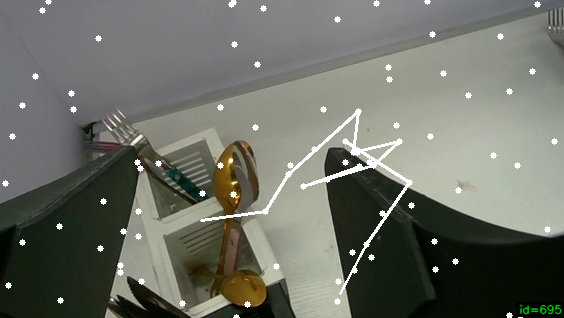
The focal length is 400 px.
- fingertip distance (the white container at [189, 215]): 27.1 centimeters
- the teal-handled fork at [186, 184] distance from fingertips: 32.5 centimeters
